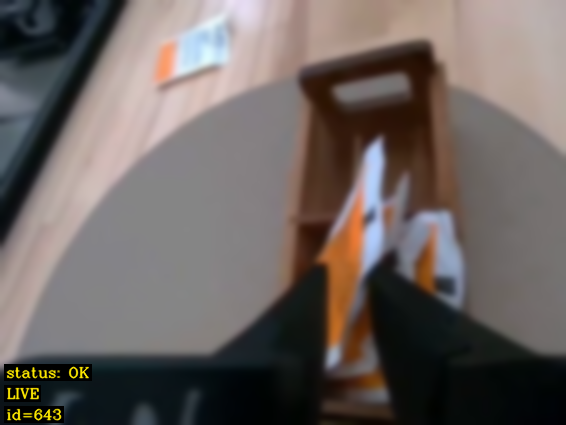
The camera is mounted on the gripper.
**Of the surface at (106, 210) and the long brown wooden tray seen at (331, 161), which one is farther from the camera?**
That's the surface at (106, 210).

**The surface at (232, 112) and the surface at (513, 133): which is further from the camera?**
My answer is the surface at (232, 112).

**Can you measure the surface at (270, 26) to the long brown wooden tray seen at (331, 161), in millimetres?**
I get 196 millimetres.

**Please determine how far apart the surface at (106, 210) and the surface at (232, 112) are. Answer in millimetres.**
They're about 129 millimetres apart.

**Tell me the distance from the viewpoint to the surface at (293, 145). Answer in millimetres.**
Roughly 268 millimetres from the viewpoint.

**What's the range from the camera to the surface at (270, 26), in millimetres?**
Maybe 348 millimetres.

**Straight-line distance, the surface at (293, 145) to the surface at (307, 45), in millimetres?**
They're about 102 millimetres apart.

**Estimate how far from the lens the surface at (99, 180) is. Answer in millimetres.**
Its depth is about 347 millimetres.

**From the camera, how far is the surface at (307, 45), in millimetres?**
About 314 millimetres from the camera.

